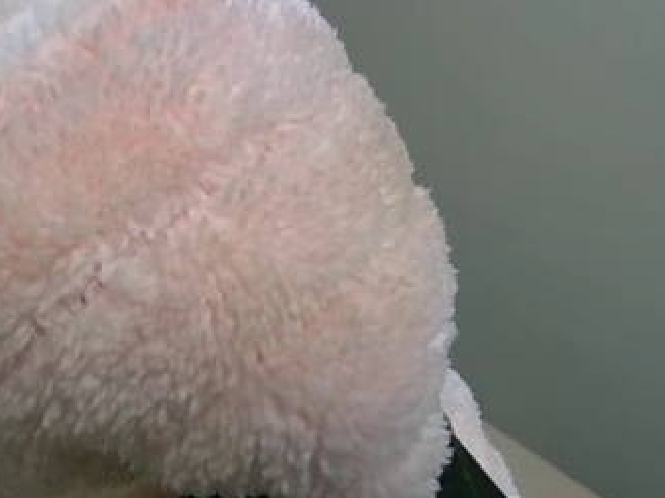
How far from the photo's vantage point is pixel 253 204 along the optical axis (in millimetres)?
64

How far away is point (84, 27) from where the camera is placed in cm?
6.9

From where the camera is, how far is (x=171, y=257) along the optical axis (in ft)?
0.197

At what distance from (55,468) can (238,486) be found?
1.6 cm

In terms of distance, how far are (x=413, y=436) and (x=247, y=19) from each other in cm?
3.9

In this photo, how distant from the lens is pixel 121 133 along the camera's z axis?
0.065m

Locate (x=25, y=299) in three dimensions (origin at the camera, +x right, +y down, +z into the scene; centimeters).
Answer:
(-2.3, 0.4, 5.8)

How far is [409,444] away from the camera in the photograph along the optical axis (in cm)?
6.3

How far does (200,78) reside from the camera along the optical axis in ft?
0.222

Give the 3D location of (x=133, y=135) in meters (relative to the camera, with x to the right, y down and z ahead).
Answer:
(-0.016, -0.009, 0.065)

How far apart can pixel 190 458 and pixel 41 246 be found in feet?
0.064

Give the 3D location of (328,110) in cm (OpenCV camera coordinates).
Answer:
(-0.1, -1.2, 7.1)

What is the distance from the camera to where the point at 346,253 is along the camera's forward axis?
6.5cm

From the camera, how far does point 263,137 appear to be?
6.8 cm

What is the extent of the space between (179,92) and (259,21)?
0.012 meters

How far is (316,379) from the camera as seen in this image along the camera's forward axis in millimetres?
60
